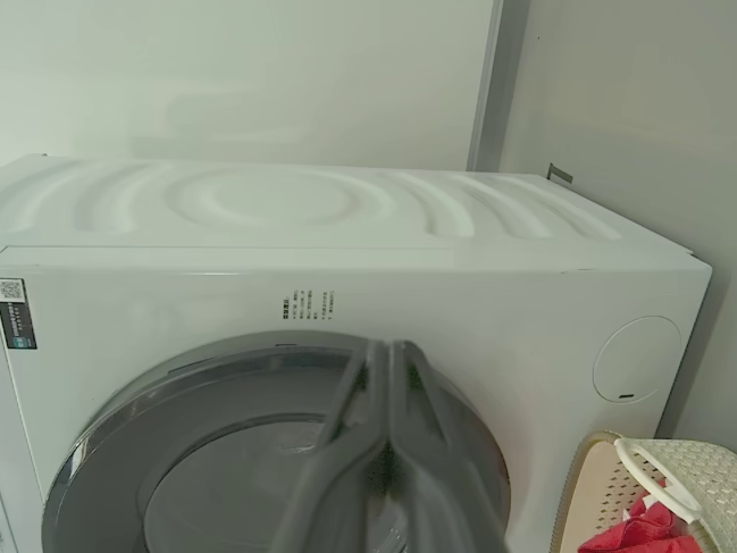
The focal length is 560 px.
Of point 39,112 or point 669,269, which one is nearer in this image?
point 669,269

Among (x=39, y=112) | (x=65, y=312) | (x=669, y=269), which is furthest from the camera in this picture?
(x=39, y=112)

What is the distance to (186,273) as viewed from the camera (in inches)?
18.47

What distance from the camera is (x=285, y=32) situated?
37.73 inches

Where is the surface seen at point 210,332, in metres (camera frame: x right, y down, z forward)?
(-0.141, 0.048, 0.489)

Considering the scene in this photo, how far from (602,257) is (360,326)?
0.812ft

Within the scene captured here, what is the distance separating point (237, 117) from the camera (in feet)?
3.253

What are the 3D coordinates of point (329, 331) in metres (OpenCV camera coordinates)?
(-0.037, 0.048, 0.505)

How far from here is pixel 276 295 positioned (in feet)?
1.601

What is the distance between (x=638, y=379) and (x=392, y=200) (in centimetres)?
33.7

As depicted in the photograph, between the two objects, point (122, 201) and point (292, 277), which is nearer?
point (292, 277)

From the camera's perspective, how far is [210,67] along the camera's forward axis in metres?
0.959

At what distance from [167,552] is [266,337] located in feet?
0.969

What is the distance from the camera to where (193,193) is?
66.1 centimetres

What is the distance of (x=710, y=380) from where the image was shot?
60.2 cm

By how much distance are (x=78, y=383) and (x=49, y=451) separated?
3.20 inches

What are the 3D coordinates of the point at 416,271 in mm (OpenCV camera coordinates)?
(41, -5, 499)

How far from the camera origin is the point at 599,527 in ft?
1.927

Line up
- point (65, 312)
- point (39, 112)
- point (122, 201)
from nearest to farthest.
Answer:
point (65, 312) → point (122, 201) → point (39, 112)

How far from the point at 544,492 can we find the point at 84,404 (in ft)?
1.585

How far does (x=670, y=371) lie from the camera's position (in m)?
0.564

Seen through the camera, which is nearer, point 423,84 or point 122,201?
point 122,201

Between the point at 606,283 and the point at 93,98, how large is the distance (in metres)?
0.848
